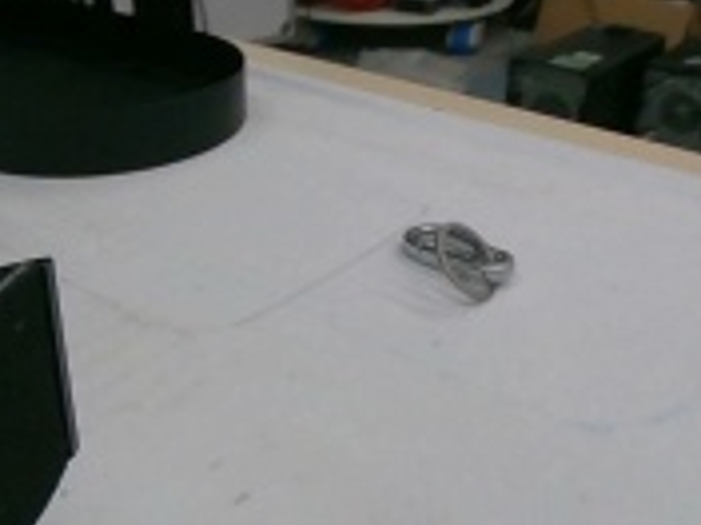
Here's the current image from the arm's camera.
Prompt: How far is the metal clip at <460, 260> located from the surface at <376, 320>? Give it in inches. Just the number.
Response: 1.9

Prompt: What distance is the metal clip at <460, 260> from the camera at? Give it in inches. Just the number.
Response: 12.6

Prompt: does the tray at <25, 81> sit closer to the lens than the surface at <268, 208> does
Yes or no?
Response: no

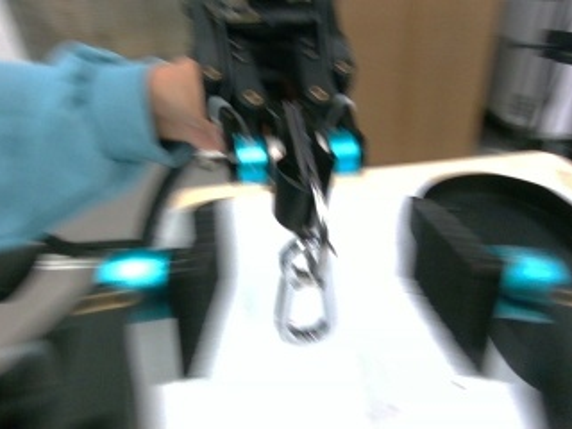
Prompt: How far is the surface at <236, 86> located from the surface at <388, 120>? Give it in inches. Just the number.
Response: 69.7

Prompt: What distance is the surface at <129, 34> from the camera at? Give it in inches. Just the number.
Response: 79.9

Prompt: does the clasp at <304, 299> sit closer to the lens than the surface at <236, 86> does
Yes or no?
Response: no

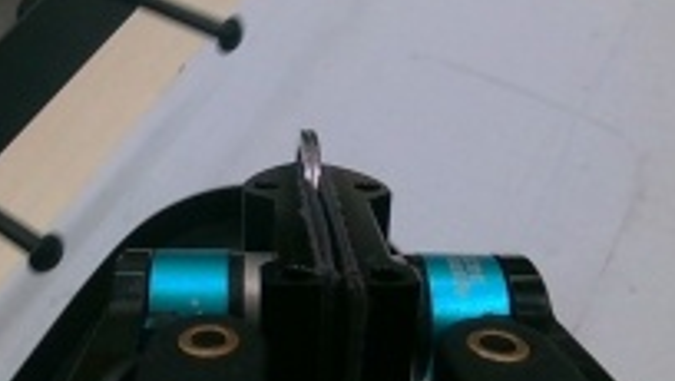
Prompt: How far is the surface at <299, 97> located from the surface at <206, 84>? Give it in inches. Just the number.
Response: 2.1

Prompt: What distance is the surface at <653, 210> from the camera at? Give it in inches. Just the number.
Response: 14.3

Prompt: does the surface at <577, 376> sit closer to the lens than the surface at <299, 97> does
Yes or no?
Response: yes

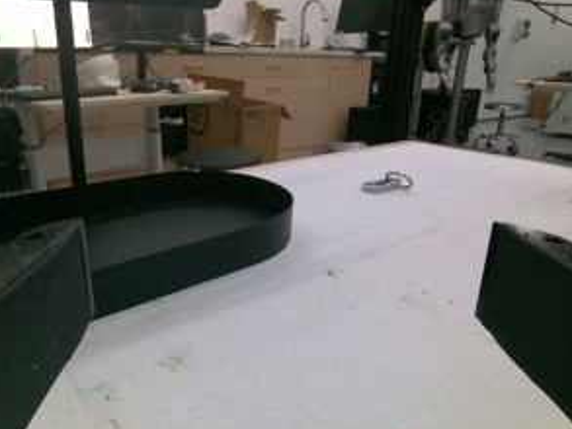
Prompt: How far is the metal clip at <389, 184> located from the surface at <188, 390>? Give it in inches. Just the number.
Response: 14.7

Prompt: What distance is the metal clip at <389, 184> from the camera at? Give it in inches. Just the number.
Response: 19.7

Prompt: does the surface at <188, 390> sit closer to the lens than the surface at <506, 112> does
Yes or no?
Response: yes

